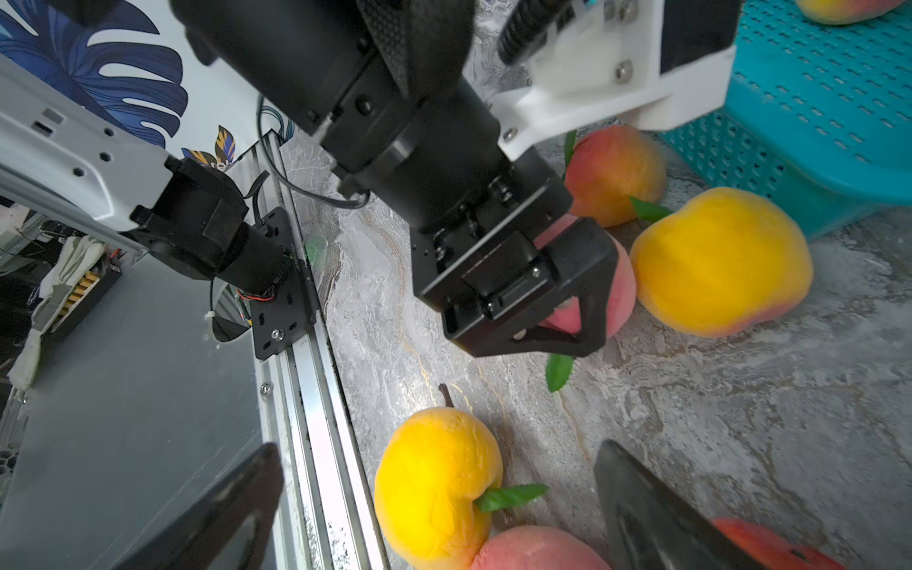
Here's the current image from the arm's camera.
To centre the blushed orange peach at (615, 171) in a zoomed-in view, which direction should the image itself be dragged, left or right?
Left
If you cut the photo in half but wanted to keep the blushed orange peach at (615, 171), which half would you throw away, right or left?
Left
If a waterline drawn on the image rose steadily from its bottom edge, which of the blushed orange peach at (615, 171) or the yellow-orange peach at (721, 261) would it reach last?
The blushed orange peach
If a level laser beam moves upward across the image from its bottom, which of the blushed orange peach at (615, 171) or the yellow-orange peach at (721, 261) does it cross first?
The yellow-orange peach
